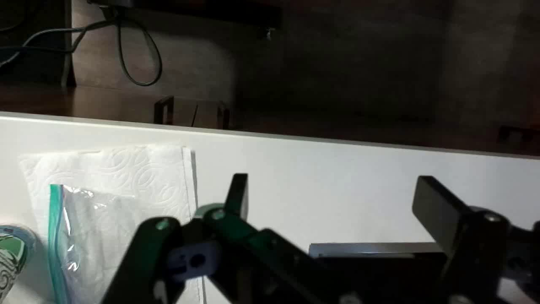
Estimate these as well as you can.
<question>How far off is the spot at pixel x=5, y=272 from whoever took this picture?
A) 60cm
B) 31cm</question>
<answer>B) 31cm</answer>
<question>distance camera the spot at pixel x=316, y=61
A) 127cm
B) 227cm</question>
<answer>A) 127cm</answer>
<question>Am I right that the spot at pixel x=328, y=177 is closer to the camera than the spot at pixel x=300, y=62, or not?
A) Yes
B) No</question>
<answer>A) Yes</answer>
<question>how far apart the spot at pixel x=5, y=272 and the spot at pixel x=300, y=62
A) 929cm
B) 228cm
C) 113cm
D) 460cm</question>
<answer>C) 113cm</answer>
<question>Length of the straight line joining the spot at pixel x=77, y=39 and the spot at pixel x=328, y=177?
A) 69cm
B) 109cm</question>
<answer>B) 109cm</answer>
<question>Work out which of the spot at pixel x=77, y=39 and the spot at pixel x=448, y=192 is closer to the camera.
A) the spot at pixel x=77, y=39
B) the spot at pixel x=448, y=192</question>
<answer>B) the spot at pixel x=448, y=192</answer>
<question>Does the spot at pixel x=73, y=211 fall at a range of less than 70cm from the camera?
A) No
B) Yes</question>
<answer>B) Yes</answer>
